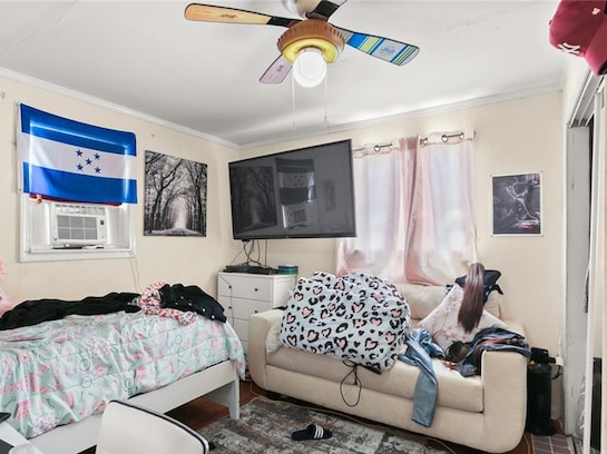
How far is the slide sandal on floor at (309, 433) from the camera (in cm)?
249.2
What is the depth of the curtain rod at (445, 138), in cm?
327.5
